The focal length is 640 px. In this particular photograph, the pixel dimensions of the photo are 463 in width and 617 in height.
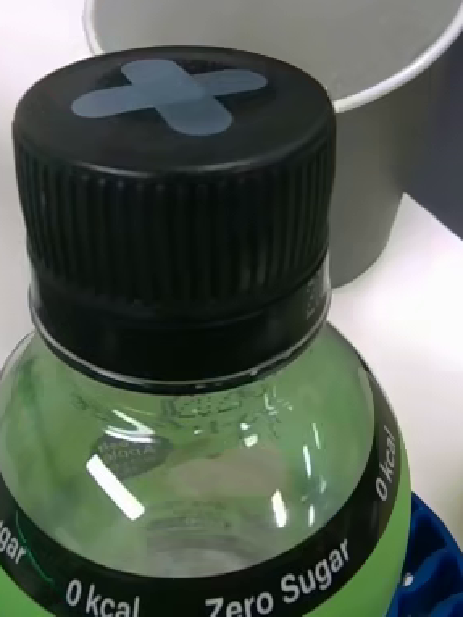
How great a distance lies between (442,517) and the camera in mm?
416

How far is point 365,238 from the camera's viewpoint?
439 mm

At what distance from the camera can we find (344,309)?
490 mm

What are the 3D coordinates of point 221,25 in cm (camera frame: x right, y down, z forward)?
(-0.7, -20.2, 44.1)

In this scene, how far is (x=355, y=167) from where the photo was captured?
337 mm

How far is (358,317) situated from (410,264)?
2.39 inches

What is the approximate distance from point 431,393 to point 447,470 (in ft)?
0.17

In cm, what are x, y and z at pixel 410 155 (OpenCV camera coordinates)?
(10.6, -9.1, 37.9)

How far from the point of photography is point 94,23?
33.9cm

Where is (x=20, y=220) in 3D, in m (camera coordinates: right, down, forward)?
(-0.197, -0.082, 0.577)

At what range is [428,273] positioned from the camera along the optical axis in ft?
1.62

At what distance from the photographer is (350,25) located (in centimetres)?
43.9

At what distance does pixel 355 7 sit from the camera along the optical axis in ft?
1.40

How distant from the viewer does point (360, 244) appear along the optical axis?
44.2cm

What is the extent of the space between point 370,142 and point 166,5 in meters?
0.18

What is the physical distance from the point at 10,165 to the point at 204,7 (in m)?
0.28

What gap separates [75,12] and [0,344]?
41.4 cm
